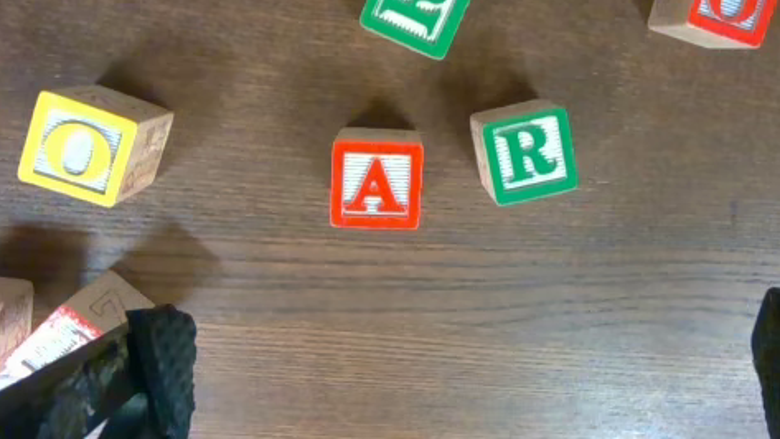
Measured horizontally, which side edge of the photo is a shorter distance from the block located at (99, 131): right or left?
Left.
To get the block located at (99, 131) closer to the gripper, should someone slide it right or left in the camera image?
Right.
